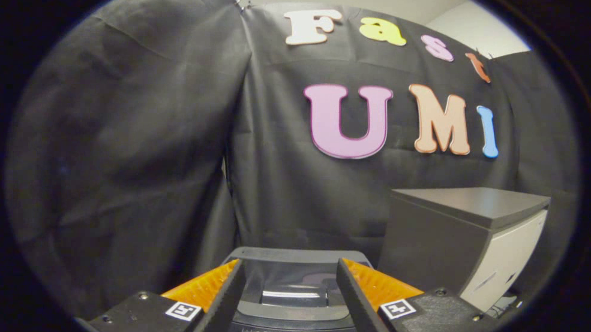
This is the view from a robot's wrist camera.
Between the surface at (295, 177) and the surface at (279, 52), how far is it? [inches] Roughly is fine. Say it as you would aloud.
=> Twenty-three inches
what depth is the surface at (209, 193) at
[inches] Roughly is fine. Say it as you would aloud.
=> Twenty inches
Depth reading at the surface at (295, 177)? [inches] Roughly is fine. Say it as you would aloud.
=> Twenty-seven inches
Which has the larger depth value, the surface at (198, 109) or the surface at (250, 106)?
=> The surface at (250, 106)
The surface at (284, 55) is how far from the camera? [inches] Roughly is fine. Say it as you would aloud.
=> Twenty-seven inches
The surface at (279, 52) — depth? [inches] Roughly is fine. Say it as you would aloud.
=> Twenty-seven inches
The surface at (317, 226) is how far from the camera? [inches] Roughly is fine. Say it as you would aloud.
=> Twenty-seven inches
